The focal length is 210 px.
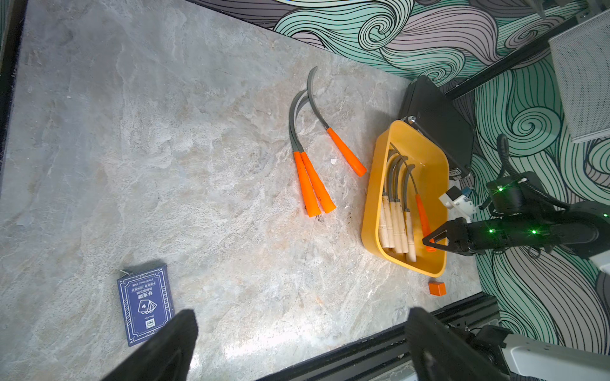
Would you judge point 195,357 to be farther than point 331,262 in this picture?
No

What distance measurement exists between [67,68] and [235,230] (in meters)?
0.362

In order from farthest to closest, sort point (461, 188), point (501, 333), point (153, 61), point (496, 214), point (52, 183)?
point (461, 188) → point (501, 333) → point (496, 214) → point (153, 61) → point (52, 183)

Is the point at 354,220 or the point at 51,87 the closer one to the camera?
the point at 51,87

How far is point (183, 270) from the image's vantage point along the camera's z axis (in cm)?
36.3

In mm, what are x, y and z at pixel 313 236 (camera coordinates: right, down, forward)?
(27, 90, 482)

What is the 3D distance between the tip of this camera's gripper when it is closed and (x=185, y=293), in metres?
0.344

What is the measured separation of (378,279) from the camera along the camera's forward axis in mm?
541

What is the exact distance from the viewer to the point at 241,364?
0.376m

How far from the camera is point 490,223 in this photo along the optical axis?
16.99 inches

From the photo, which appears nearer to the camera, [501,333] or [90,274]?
[90,274]

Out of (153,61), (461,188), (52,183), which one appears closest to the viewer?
(52,183)

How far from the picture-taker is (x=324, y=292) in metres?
0.471

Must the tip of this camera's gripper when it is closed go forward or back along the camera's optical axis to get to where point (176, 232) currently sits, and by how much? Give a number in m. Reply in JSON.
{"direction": "forward", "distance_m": 0.273}

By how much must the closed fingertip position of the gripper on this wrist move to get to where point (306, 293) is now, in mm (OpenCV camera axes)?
(11, 145, 356)

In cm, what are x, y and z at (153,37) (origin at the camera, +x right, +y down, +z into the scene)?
(-28.2, -28.1, 41.0)

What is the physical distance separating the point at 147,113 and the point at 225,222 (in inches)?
8.95

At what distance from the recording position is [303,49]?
0.572 meters

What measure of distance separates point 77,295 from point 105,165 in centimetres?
18.3

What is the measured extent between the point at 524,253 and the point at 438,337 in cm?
91.4

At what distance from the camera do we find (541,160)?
0.663 metres

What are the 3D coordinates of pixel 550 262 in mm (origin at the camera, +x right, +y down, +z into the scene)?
(745, 191, 638)

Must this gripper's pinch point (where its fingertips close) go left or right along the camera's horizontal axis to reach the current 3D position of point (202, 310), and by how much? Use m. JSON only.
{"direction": "left", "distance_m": 0.168}

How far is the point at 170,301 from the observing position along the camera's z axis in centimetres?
33.4

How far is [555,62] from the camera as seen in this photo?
58.5 centimetres

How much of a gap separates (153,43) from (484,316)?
111.9 centimetres

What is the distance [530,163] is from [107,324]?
1.117m
